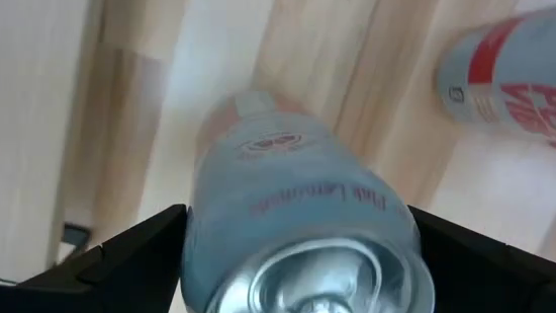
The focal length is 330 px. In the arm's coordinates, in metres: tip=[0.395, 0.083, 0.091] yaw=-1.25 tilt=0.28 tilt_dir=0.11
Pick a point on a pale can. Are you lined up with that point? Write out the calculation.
Pale can: pixel (304, 242)
Spot straight below the gripper: (292, 220)
Gap right in the image ≈ -0.003 m
Gap up in the image ≈ 0.006 m (measured parallel to the ground, though from here the point appears below the landing spot)
Image right, in the arm's axes = (cos(yaw), sin(yaw)) = (cos(-1.25), sin(-1.25)) = (0.315, -0.949)
Image up, in the arm's axes = (-sin(yaw), cos(yaw)) = (0.949, 0.315)
Move = gap right · image right + gap up · image up = -0.003 · (0.315, -0.949) + 0.006 · (0.949, 0.315) = (0.005, 0.005) m
Target = tip + move = (0.395, 0.083) + (0.005, 0.005) = (0.400, 0.088) m
Length of the move = √(0.005² + 0.005²) = 0.007 m
Lined up (within 0.02 m)? 0.007 < 0.02, so yes
